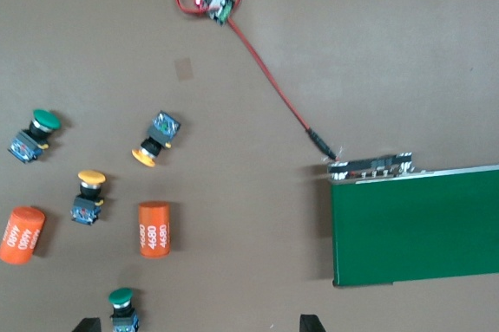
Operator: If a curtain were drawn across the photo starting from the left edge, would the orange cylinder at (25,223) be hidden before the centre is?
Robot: Yes
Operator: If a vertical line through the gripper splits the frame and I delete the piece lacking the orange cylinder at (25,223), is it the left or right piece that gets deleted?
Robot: Right
